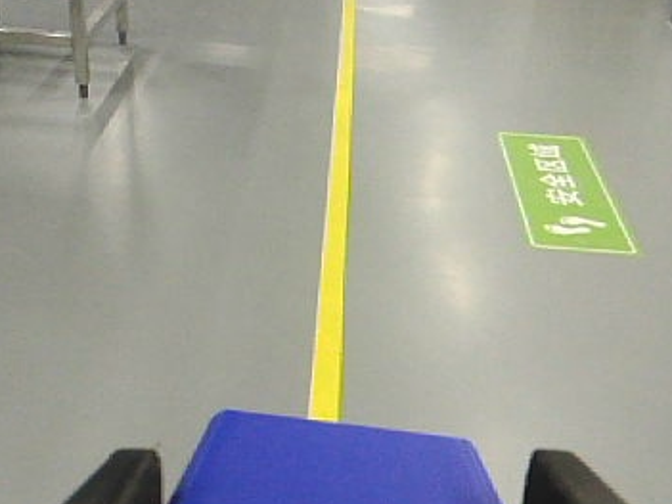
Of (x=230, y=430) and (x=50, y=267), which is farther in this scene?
(x=50, y=267)

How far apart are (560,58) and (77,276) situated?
7.559 feet

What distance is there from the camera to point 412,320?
199.8 centimetres

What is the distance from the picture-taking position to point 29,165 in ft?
8.313

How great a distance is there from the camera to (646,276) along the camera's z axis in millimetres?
2232

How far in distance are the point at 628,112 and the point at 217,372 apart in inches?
79.14

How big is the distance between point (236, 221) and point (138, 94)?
0.908 meters

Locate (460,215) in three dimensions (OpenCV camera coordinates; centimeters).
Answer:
(32.2, -9.4, 244.7)

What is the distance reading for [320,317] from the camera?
1980 millimetres

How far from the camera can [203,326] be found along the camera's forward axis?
75.68 inches

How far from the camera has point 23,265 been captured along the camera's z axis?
208.6cm

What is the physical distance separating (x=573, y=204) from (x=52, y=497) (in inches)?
63.71

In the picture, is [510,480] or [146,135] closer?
[510,480]

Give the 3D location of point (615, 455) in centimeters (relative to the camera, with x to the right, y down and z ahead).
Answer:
(49.2, 35.8, 165.8)

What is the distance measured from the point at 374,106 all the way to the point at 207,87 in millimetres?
551

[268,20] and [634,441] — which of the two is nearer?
[634,441]

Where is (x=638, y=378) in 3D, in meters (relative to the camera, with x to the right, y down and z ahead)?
(0.599, 0.250, 1.865)

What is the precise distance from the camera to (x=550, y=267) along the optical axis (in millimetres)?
2238

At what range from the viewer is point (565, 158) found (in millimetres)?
2840

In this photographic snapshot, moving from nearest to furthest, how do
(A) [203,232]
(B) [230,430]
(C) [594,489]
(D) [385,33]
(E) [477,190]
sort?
1. (C) [594,489]
2. (B) [230,430]
3. (A) [203,232]
4. (E) [477,190]
5. (D) [385,33]

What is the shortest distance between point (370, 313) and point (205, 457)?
1.868m

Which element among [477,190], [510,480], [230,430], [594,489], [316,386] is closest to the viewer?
[594,489]

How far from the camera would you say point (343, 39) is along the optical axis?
145.91 inches
